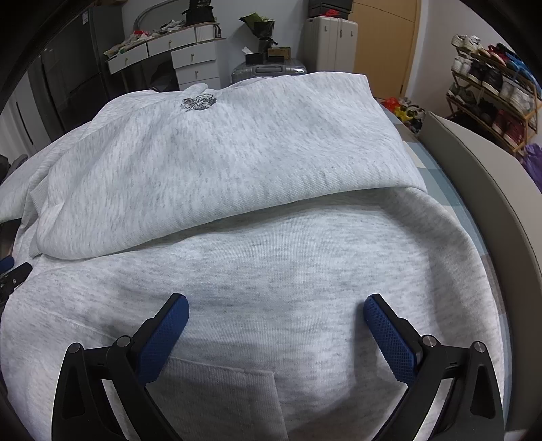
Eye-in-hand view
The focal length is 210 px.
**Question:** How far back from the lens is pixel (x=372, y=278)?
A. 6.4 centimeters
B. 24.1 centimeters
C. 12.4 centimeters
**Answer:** C

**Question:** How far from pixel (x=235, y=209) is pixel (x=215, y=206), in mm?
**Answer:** 13 millimeters

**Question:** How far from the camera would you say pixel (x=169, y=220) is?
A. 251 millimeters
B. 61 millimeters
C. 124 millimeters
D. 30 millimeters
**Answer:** C

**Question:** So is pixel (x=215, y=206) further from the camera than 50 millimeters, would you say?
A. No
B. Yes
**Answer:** B

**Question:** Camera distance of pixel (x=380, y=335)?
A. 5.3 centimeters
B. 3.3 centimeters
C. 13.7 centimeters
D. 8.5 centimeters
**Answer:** D

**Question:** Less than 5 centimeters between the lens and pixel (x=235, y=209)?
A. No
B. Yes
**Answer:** A

